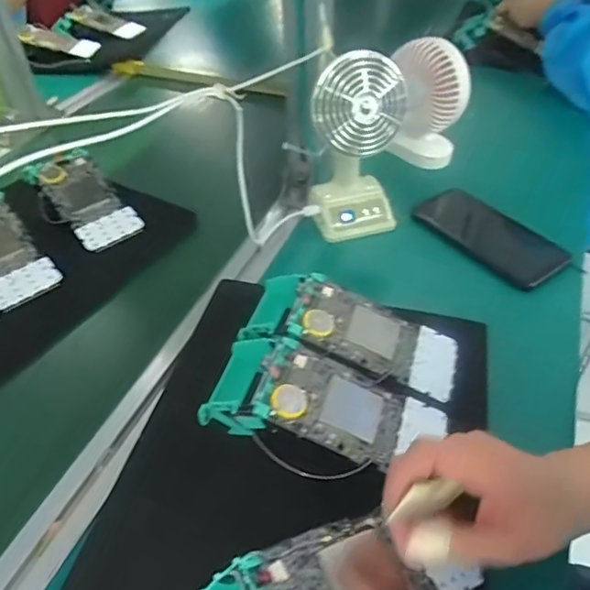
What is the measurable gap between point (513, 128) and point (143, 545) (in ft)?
2.71

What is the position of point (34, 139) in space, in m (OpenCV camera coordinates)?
(-0.388, -0.231, 0.782)

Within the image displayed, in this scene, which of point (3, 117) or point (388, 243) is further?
point (3, 117)

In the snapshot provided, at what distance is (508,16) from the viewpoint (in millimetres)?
1002

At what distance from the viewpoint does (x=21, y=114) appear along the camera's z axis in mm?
784

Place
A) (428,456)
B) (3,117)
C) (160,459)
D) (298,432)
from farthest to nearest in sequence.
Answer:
(3,117) → (160,459) → (298,432) → (428,456)

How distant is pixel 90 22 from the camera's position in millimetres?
1052

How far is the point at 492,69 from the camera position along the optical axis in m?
0.91

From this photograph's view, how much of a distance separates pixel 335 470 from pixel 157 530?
134mm

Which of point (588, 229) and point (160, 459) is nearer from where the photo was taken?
point (160, 459)

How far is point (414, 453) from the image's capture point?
0.884ft

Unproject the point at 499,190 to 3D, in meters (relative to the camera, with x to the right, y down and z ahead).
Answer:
(0.361, -0.185, 0.925)

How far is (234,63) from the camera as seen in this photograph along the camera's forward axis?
7.193 ft

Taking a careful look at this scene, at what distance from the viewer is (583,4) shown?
0.91 meters

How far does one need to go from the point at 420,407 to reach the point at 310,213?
0.880 feet

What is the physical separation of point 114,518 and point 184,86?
78.8 centimetres

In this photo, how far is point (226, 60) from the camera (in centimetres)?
217.5

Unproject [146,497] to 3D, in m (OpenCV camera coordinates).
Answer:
(-0.106, 0.145, 0.374)

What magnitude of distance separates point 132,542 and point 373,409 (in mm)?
192

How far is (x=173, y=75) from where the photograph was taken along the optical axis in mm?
960

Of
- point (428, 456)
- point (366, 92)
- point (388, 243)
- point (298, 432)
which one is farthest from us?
point (388, 243)

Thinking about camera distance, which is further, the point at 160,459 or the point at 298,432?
the point at 160,459

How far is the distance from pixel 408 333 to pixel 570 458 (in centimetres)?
15.3
